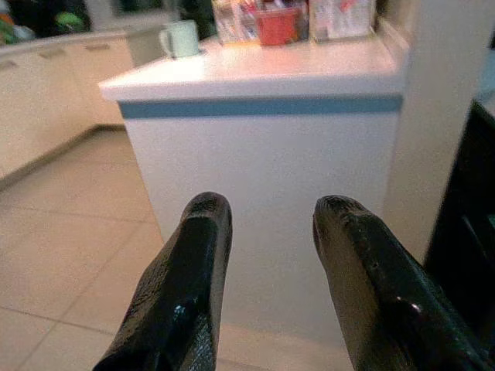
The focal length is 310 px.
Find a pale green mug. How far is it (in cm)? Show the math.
Location: (179, 42)
Endpoints: (160, 42), (197, 36)
Apparent size = sqrt((197 - 160)^2 + (42 - 36)^2) = 37 px
True size: about 8.8 cm
Distance from the camera = focal length * true size / apparent size = 310 * 8.8 / 37 = 73.7 cm
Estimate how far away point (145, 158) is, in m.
0.649
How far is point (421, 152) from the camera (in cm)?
48.3
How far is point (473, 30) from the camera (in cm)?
38.3
